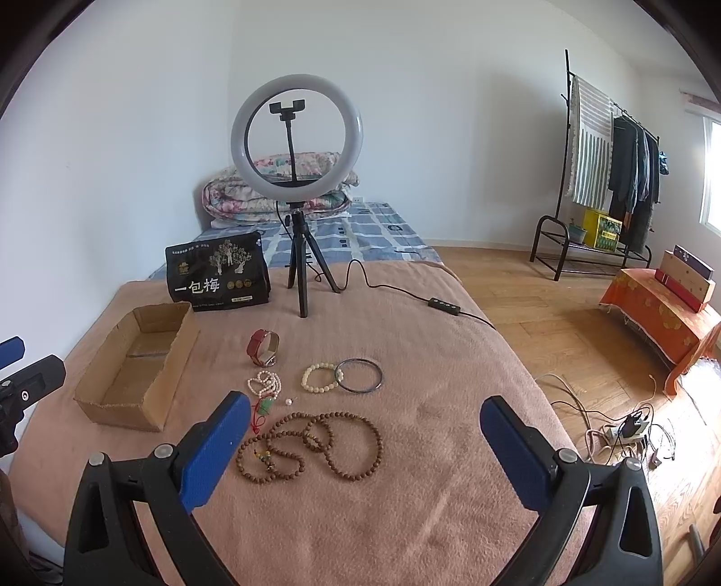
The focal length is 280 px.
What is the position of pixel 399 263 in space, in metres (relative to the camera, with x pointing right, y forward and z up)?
(0.101, 0.754, 0.135)

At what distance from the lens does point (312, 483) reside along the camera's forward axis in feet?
0.858

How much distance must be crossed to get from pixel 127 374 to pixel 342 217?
3.702ft

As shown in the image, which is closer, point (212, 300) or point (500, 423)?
point (500, 423)

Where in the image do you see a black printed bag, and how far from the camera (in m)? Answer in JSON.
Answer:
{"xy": [216, 276], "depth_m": 0.541}

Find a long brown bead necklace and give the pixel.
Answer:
[311, 444]

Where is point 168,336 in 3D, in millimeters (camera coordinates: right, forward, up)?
(-391, 458, -48)

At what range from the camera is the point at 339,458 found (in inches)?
11.50

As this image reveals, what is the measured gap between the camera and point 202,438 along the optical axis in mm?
73

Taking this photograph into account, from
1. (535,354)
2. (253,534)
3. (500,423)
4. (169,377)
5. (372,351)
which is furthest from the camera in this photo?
(535,354)

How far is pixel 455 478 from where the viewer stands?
0.262 m

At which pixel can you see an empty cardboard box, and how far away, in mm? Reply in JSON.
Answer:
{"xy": [135, 365], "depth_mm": 379}

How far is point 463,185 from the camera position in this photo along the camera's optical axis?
168.8 centimetres

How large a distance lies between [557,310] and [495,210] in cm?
95.7

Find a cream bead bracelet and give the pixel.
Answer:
(319, 378)

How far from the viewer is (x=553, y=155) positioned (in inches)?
60.74

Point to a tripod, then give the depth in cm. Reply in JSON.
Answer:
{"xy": [299, 227], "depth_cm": 52.0}

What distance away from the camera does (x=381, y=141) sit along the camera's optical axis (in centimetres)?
150.8

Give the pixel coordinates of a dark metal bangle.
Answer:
[359, 376]

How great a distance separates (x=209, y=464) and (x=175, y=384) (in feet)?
1.245

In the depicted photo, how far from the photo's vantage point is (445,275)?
72.2 centimetres

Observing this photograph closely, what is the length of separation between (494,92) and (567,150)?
0.643 meters

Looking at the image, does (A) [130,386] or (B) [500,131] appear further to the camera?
(B) [500,131]
